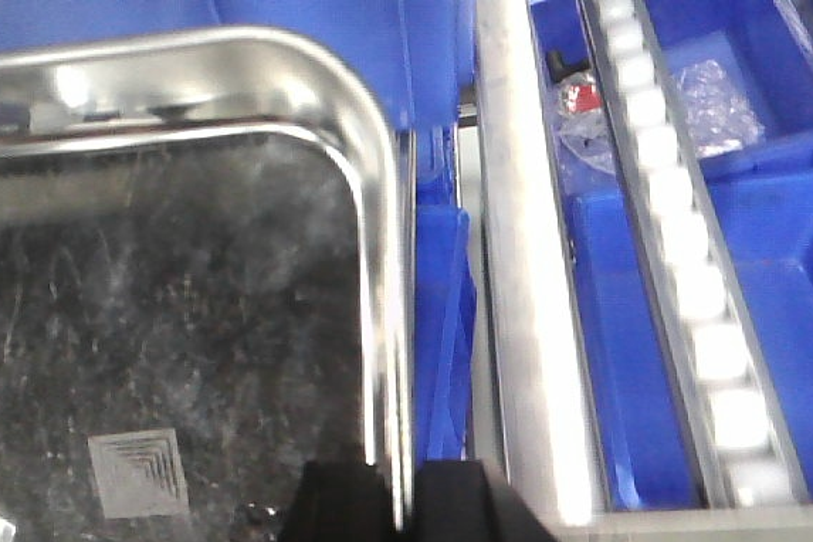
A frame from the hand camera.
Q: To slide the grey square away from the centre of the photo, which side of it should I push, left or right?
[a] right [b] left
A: a
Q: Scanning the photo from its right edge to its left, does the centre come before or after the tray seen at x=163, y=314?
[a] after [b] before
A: b
